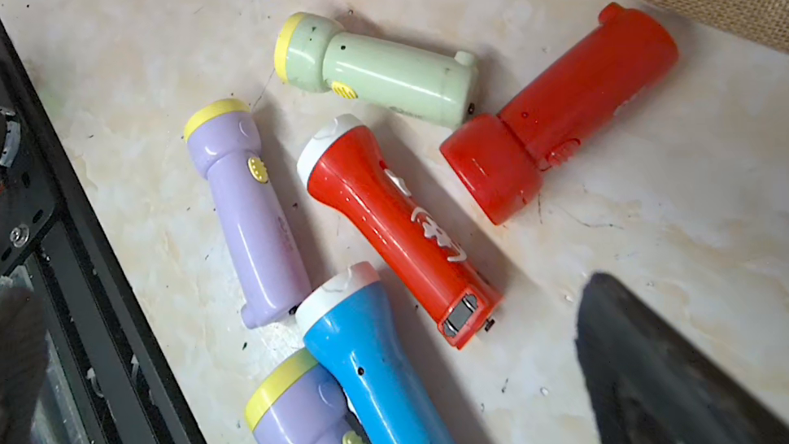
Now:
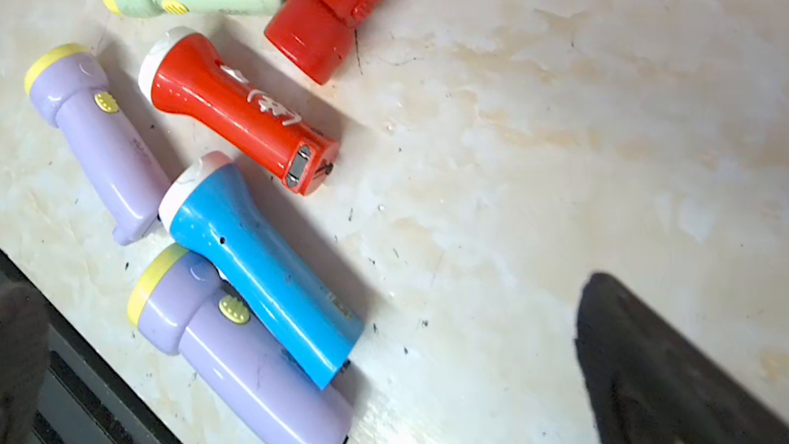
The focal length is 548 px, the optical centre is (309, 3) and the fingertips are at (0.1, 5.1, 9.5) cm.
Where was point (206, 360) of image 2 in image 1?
out of view
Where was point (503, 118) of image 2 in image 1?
[723, 336]
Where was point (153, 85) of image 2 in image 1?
[312, 171]
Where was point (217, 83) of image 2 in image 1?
[380, 189]
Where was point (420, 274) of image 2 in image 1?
out of view
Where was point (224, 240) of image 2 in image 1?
[362, 371]
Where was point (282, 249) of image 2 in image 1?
[423, 402]
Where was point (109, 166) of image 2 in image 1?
[251, 239]
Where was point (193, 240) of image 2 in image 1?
[326, 354]
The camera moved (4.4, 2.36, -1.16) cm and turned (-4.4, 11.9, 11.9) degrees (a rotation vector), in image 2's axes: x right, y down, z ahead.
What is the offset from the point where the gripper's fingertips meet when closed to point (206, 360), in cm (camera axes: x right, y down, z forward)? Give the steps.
Same point in image 1: out of view, so can't triangulate
Depth ≈ 27.0 cm
Right of the camera ≈ -5.1 cm
Down from the camera ≈ 16.5 cm
Offset = (right, down, depth) - fingertips = (-5.1, 16.5, 27.0) - (0.1, 5.1, 9.5) = (-5.2, 11.4, 17.5) cm
Would the fingertips close on that exact spot? no
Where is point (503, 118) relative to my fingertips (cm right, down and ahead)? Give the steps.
Same point in image 1: (723, 336)
Lens distortion: small
Without the rotation = (723, 336) rotated by (4.4, -11.9, -11.9) degrees = (601, 178)
Shift in x = 601 - 503 = 98 px
Pixels from centre = 601 - 309 = 292 px
Depth = (focal length · move right - pixels from centre · move ahead) / shift = (548 · 4.4 - 292 · (-1.16)) / 98 = (2411.2 - (-338.72)) / 98 = 2749.92 / 98 = 28.1 cm
Right of the camera ≈ 9.9 cm
Down from the camera ≈ 5.5 cm
Offset = (right, down, depth) - fingertips = (9.9, 5.5, 28.1) - (0.1, 5.1, 9.5) = (9.8, 0.4, 18.6) cm
Would the fingertips close on that exact spot? no
